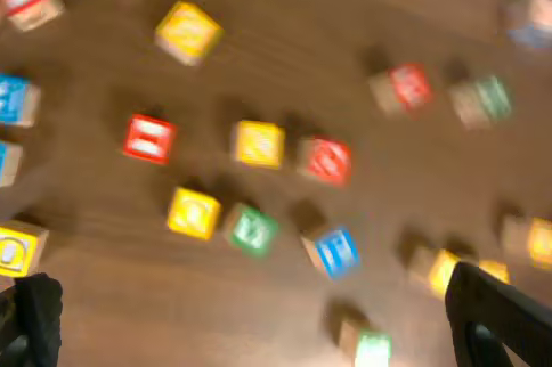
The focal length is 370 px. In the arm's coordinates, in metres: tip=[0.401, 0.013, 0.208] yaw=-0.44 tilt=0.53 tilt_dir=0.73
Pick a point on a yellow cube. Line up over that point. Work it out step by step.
Yellow cube: at (194, 206)
Going straight down, the gripper lands at: (186, 213)
Offset right in the picture ≈ 0.005 m
Offset up in the picture ≈ 0.005 m
Picture right, in the arm's axes = (cos(yaw), sin(yaw)) = (cos(-0.44), sin(-0.44)) = (0.905, -0.426)
Picture up, in the arm's axes = (-sin(yaw), cos(yaw)) = (0.426, 0.905)
Move = offset right × picture right + offset up × picture up = 0.005 × (0.905, -0.426) + 0.005 × (0.426, 0.905) = (0.007, 0.002) m
New position = tip + move = (0.401, 0.013) + (0.007, 0.002) = (0.408, 0.015) m
Distance to move = √(0.007² + 0.002²) = 0.007 m
Already lined up (within 0.02 m)? 0.007 < 0.02, so yes
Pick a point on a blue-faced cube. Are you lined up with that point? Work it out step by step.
Blue-faced cube: at (5, 98)
Going straight down, the gripper lands at: (186, 213)
Offset right in the picture ≈ -0.123 m
Offset up in the picture ≈ 0.080 m
Picture right, in the arm's axes = (cos(yaw), sin(yaw)) = (cos(-0.44), sin(-0.44)) = (0.905, -0.426)
Picture up, in the arm's axes = (-sin(yaw), cos(yaw)) = (0.426, 0.905)
Move = offset right × picture right + offset up × picture up = -0.123 × (0.905, -0.426) + 0.080 × (0.426, 0.905) = (-0.077, 0.125) m
New position = tip + move = (0.401, 0.013) + (-0.077, 0.125) = (0.324, 0.138) m
Distance to move = √((-0.077)² + 0.125²) = 0.147 m
Lined up (within 0.02 m)? 0.147 ≥ 0.02, so no
